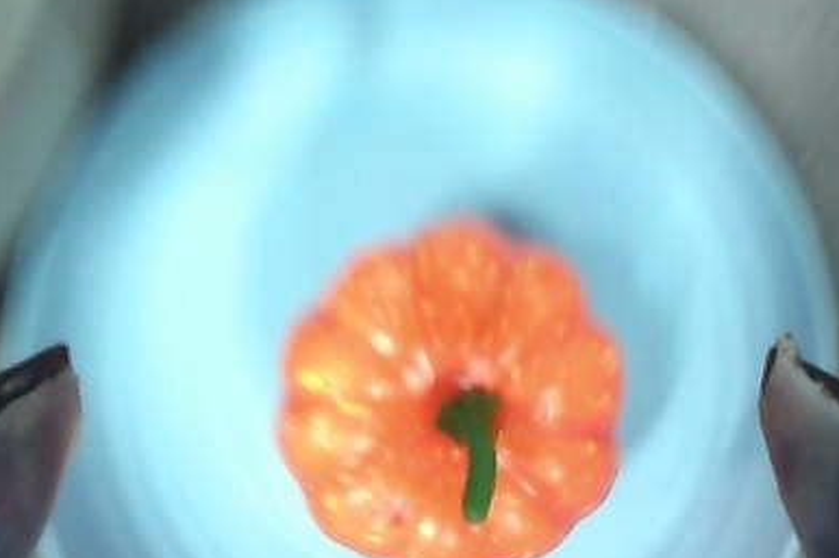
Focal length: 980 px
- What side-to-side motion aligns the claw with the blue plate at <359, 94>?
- Left: 18 millimeters
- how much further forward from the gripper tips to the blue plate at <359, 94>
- Approximately 151 millimeters
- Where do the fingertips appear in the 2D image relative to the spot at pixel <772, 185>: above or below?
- Below
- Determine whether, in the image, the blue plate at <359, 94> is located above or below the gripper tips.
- Above
